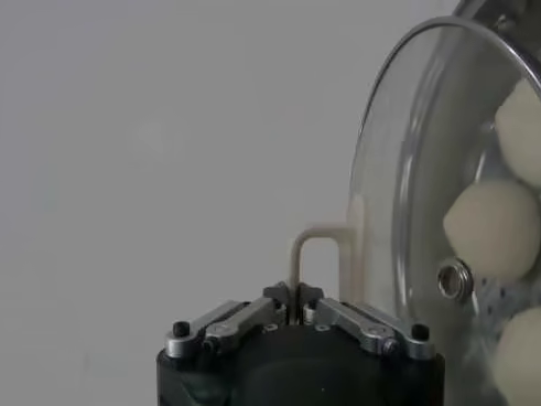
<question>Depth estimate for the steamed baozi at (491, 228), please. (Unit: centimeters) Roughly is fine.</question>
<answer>The camera is separated from the steamed baozi at (491, 228) by 24 cm.</answer>
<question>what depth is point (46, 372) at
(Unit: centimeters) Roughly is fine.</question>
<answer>Looking through the camera, point (46, 372) is about 55 cm away.</answer>
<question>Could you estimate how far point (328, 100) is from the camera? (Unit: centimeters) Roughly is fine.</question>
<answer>From where the picture was taken, point (328, 100) is about 56 cm away.</answer>
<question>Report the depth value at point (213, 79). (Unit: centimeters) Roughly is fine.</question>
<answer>The distance from the camera to point (213, 79) comes out to 55 cm.</answer>
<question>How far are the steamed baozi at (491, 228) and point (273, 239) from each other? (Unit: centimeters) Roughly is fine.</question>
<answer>The straight-line distance between the steamed baozi at (491, 228) and point (273, 239) is 34 cm.</answer>
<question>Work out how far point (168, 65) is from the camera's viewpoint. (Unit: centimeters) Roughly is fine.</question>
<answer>The estimated depth of point (168, 65) from the camera is 55 cm.</answer>
